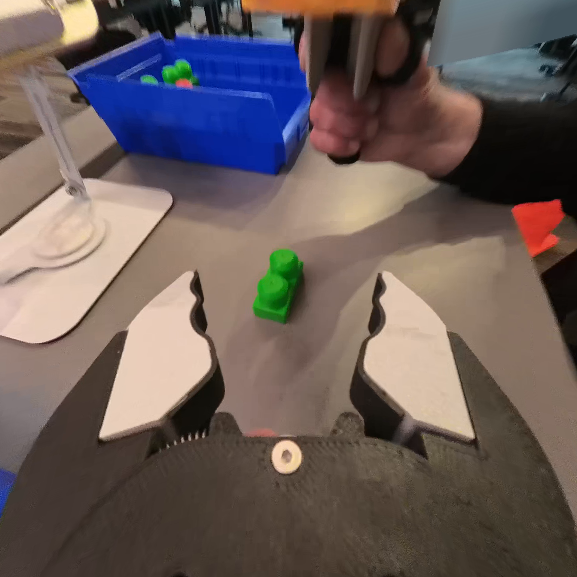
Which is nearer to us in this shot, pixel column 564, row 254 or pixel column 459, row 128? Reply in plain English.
The closer one is pixel column 459, row 128.
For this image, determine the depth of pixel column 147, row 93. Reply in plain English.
Roughly 0.301 meters.
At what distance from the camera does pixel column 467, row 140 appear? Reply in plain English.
Approximately 0.241 meters.
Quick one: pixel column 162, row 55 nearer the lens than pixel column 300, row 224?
no
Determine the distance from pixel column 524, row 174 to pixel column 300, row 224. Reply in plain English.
That's roughly 0.249 meters.
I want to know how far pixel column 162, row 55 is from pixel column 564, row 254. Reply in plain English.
I'd say 1.898 meters.
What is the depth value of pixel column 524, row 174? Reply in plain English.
0.264 meters.
